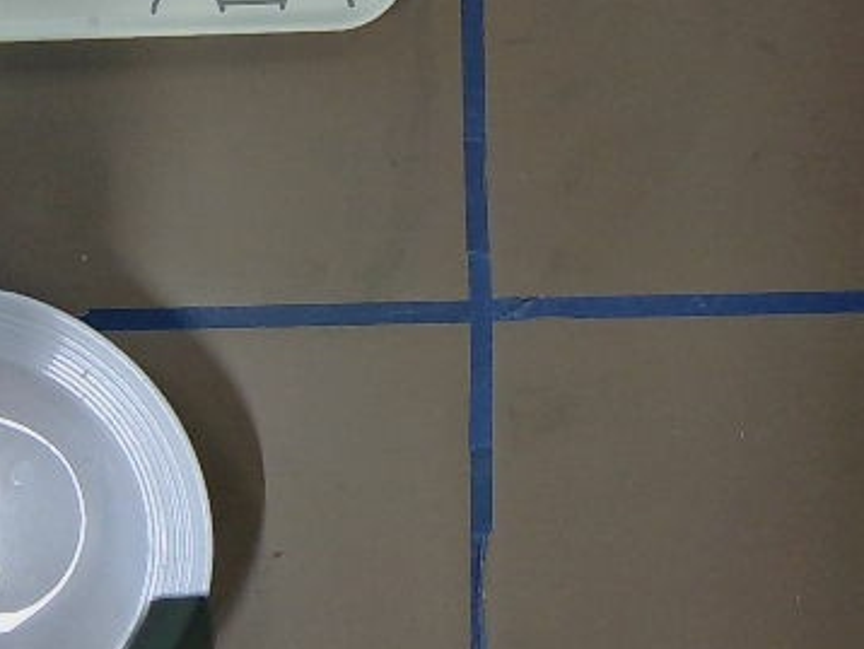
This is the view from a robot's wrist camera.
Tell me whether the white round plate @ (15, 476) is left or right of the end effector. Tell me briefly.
Left for the white round plate.
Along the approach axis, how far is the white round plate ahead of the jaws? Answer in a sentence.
That'd be 33.3cm.
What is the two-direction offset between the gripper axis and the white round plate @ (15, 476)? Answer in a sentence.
Shift 21.4cm left and 9.9cm down.
